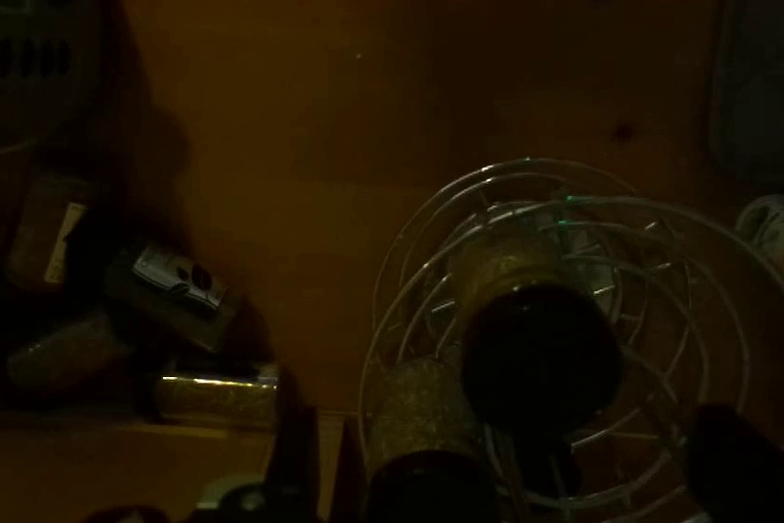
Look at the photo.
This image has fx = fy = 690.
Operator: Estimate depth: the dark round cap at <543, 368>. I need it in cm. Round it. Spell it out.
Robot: nineteen centimetres
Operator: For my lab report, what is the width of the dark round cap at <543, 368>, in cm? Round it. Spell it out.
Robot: four centimetres
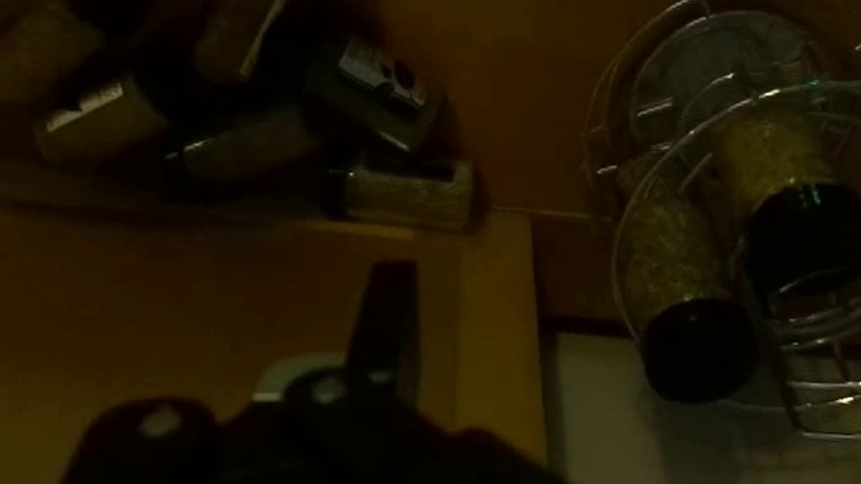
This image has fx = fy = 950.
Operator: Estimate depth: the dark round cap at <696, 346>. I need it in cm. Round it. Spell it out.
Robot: thirty-seven centimetres
